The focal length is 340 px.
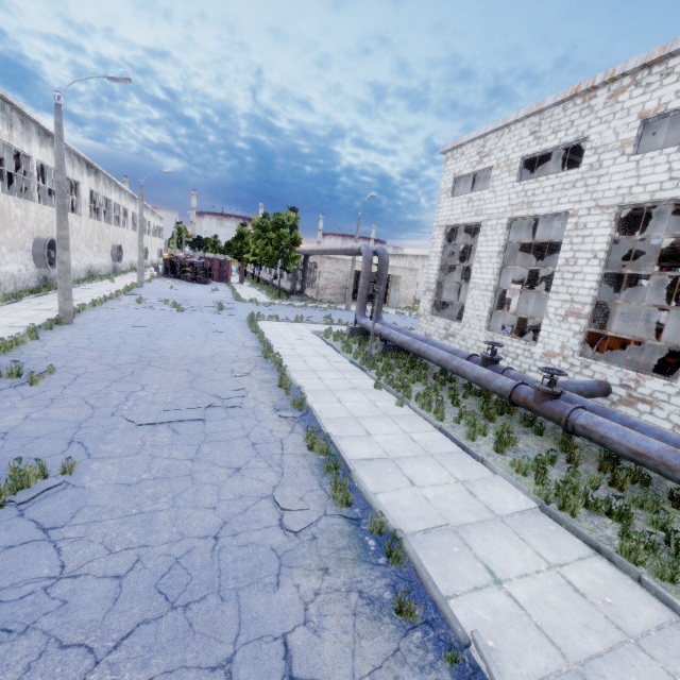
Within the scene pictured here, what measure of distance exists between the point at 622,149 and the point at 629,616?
43.0ft

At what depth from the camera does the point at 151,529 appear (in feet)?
15.2

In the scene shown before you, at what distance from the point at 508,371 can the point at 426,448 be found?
4.84 metres

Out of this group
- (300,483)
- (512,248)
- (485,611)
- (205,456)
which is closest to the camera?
(485,611)

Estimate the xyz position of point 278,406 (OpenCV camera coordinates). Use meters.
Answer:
(-1.61, 1.75, 8.98)

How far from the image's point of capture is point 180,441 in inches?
269

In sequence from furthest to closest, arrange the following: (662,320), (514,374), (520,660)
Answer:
(662,320), (514,374), (520,660)

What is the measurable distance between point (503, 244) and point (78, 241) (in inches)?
1233

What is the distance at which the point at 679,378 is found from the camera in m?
9.50

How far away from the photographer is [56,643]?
321cm

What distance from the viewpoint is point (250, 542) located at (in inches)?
182

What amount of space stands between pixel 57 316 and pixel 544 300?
29506mm

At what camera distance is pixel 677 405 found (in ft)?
31.2

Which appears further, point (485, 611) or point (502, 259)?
point (502, 259)

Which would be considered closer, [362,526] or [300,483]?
[362,526]

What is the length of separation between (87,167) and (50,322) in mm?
22613

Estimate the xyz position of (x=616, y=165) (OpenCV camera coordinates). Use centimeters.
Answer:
(913, -577, 1122)

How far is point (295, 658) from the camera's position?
10.9 feet

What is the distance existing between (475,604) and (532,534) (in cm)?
196

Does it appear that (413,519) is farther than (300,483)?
No

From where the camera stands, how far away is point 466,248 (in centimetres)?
2114

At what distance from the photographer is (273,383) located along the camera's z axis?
1079cm

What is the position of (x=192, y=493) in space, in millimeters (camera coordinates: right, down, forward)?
(-2343, 2445, 5414)
